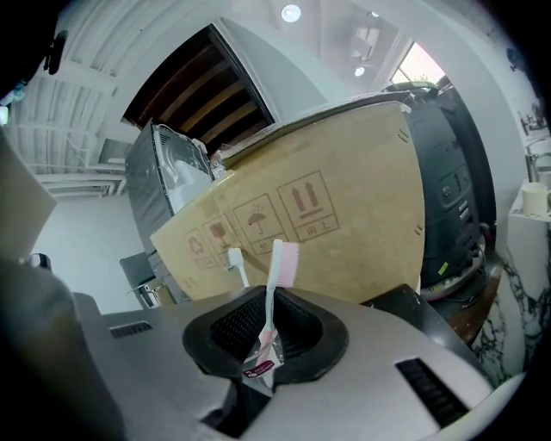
For this image, determine the depth of the spot at pixel (x=264, y=121).
a. 139.8 centimeters
b. 221.3 centimeters
c. 88.3 centimeters
-> a
how much behind the spot at pixel (x=384, y=201) is the spot at pixel (x=316, y=268)
a. 18.7 centimeters
b. 4.0 centimeters
c. 8.7 centimeters
d. 1.9 centimeters
-> b
How far into the scene is the spot at pixel (x=288, y=196), counting from the camera?
a. 25.1 centimeters
b. 44.3 centimeters
c. 14.2 centimeters
d. 8.0 centimeters
-> c
How far away from the viewer does the spot at pixel (x=366, y=163) sit?
a. 11.5 centimeters
b. 7.5 centimeters
-> a
Depth reading at the spot at pixel (x=337, y=148)?
a. 11.7 centimeters
b. 20.4 centimeters
-> a
